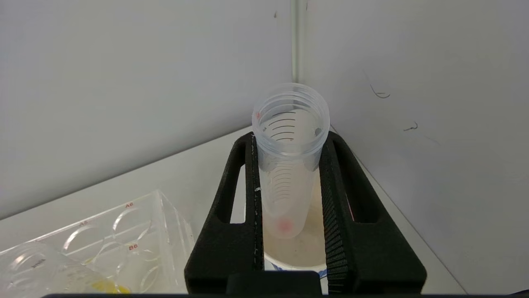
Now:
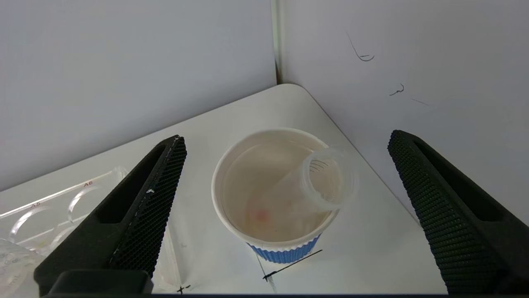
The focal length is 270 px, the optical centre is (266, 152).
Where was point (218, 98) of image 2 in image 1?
[242, 123]
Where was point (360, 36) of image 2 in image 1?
[376, 77]
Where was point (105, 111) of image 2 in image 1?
[142, 138]
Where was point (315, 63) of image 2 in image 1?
[334, 93]
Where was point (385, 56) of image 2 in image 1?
[400, 97]
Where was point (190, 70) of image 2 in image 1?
[219, 100]
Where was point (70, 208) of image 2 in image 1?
[113, 227]
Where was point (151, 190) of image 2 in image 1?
on the gripper
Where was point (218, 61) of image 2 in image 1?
[243, 91]
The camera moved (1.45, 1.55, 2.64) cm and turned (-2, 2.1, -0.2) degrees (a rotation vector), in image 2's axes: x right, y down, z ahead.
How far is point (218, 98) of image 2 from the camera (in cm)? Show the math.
Match in image 1: (242, 123)
Lens distortion: small
Corrected for the turn = (242, 123) rotated by (2, -2.1, 0.2) degrees = (232, 113)
Shift in y = 113 - 98 = 15 px
Pixels from centre = 113 - 152 = -39 px
Depth = (focal length * move down - pixels from centre * move ahead) / shift = (270 * 1.55 - (-39) * 2.64) / 15 = (418.5 - (-102.96)) / 15 = 521.46 / 15 = 34.8 cm
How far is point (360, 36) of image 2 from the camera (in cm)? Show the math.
Match in image 1: (376, 77)
Lens distortion: small
Corrected for the turn = (376, 77) rotated by (2, -2.1, 0.2) degrees = (366, 68)
Shift in y = 68 - 36 = 32 px
Pixels from centre = 68 - 152 = -84 px
Depth = (focal length * move down - pixels from centre * move ahead) / shift = (270 * 1.55 - (-84) * 2.64) / 32 = (418.5 - (-221.76)) / 32 = 640.26 / 32 = 20.0 cm
